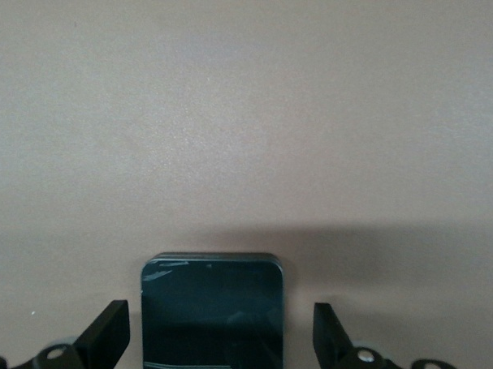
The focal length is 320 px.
Lining up with the black phone at column 212, row 325 — what's the left/right and up/down move for the gripper?
left 0.6 centimeters, then down 0.4 centimeters
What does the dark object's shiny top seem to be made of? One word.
Glass
i need the depth for the black phone at column 212, row 325
15.7 centimeters
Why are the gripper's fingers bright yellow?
The gripper's fingers are actually black, not yellow.
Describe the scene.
A dark, shiny, rounded rectangular object that looks like a phone lies on a plain beige surface. Two black gripper fingers reach in from the bottom, one on either side of it. A soft shadow falls across the lower part of the surface.
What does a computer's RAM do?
Temporarily holds data in use
